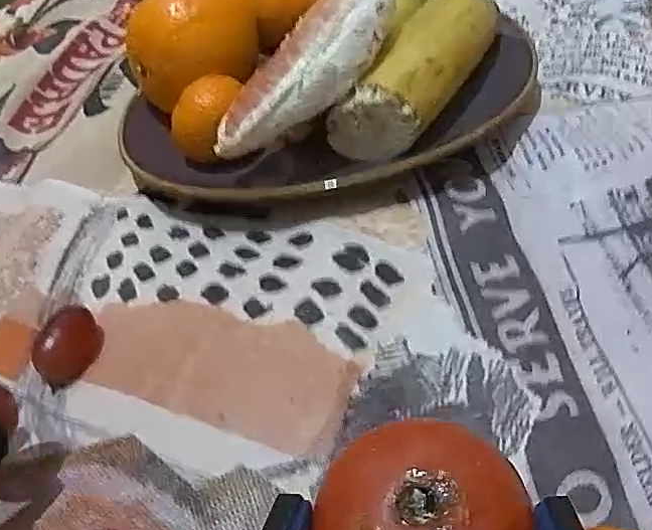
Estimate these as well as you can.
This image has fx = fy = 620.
How far is the spot at pixel (94, 267) from where the picture was taken? Tell me briefly. Answer: I'd say 23.8 cm.
what's the gap in depth from the spot at pixel (116, 480) to the spot at pixel (328, 223)
Tell me briefly. Answer: Around 5.9 cm, I think.
Tell me the distance between the camera and the spot at pixel (576, 86). Tell me briefly. Answer: 26.7 cm.
Which is farther away in this picture, the spot at pixel (172, 369) or the spot at pixel (10, 90)? Tell me briefly. Answer: the spot at pixel (10, 90)
